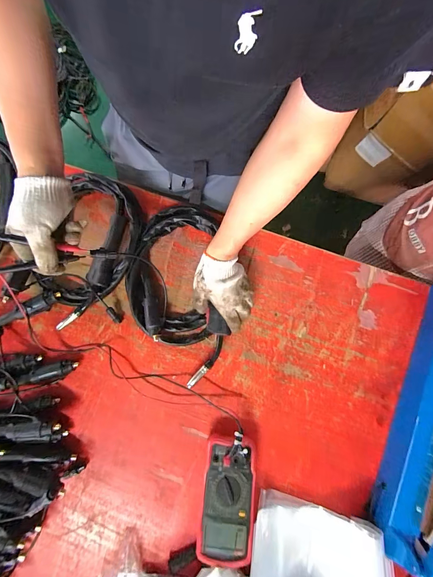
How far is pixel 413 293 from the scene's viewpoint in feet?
2.02

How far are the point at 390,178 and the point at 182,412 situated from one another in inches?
44.69

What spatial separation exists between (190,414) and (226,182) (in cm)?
47.6

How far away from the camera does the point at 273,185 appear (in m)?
0.39

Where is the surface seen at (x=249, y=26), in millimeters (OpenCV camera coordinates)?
(24, -194, 197)

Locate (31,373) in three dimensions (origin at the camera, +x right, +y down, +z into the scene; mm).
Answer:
(-367, 166, 543)

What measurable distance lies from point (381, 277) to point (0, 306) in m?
0.84

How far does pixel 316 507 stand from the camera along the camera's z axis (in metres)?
0.53

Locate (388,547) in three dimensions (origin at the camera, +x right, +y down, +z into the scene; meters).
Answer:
(0.293, 0.438, 0.485)

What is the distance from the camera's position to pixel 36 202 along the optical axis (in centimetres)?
35.9

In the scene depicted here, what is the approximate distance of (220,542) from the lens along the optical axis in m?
0.49

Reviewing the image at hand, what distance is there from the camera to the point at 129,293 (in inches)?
22.53

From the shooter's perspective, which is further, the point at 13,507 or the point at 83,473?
the point at 83,473

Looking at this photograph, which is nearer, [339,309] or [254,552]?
[254,552]

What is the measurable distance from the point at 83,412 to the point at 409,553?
0.61 meters

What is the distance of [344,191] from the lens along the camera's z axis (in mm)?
1386

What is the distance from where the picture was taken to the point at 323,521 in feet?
1.72

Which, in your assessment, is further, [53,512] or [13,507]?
[53,512]

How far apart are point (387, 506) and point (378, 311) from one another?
360 mm

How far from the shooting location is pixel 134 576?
50.3 cm

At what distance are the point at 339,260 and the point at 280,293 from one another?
15.8 cm
